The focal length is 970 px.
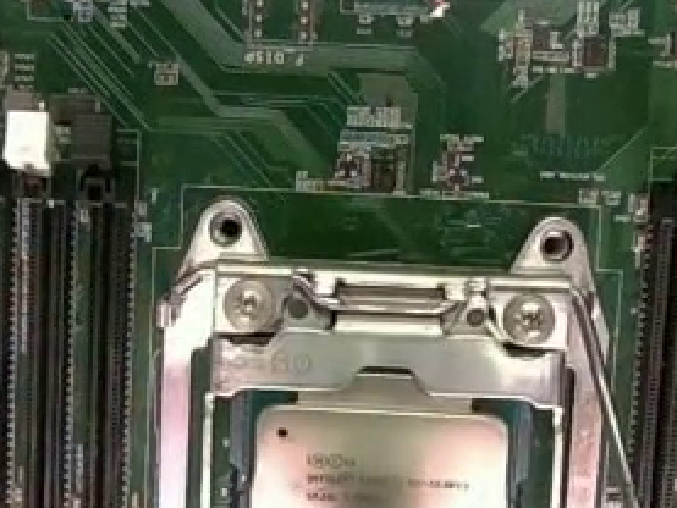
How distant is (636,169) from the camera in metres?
0.166

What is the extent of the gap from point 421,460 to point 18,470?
69 millimetres

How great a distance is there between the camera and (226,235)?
16.9 centimetres

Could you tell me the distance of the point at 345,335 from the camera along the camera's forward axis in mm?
159

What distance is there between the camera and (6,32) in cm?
16.4

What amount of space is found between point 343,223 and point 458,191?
20 millimetres

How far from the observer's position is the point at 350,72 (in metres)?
0.165

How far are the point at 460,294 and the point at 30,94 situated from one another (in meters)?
0.079

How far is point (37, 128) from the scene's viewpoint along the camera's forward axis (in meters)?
0.147

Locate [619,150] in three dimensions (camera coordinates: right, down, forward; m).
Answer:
(0.048, -0.017, 0.166)

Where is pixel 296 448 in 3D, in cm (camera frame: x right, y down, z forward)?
(-0.7, 3.2, 15.8)

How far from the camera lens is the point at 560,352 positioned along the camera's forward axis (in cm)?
16.1

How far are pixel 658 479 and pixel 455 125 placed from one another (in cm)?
7.0

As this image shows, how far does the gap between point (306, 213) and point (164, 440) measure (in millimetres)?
46

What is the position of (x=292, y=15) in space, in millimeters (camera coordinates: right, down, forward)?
(-8, -40, 164)

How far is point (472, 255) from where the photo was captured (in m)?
0.166

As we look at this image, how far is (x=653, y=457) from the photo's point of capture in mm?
165

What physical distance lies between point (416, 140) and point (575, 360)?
0.150ft
